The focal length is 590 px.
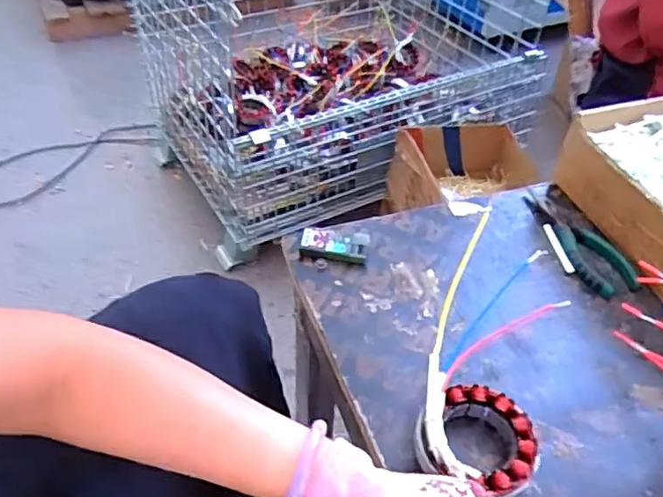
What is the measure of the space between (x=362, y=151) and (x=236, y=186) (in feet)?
0.92

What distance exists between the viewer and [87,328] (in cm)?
38.3

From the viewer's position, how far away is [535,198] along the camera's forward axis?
681 millimetres

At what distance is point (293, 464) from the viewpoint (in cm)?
36.5

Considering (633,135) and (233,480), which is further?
(633,135)

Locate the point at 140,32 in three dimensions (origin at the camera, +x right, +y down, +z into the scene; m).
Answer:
(-0.497, -0.562, 1.545)

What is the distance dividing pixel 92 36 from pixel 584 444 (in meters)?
2.25

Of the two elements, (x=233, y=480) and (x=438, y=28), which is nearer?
(x=233, y=480)

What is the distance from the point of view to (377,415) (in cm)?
48.4

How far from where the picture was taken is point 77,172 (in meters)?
1.62

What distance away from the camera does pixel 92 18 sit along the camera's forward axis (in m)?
2.19

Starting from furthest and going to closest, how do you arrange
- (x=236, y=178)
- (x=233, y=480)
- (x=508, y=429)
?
(x=236, y=178) > (x=508, y=429) > (x=233, y=480)

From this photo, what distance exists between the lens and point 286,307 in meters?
1.28

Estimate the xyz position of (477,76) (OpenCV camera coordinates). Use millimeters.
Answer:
(331, -391, 1343)

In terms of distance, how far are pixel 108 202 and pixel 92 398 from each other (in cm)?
129.6

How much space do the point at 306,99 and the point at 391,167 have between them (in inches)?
10.82

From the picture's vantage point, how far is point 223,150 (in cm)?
131.0

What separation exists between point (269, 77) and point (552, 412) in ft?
4.15

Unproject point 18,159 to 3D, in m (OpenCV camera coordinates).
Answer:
(-0.897, -0.255, 1.701)

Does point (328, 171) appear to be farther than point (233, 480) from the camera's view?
Yes

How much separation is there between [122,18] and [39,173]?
0.86 m

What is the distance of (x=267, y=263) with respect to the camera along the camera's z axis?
1.37m

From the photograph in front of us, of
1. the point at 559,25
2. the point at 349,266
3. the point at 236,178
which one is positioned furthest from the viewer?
the point at 559,25
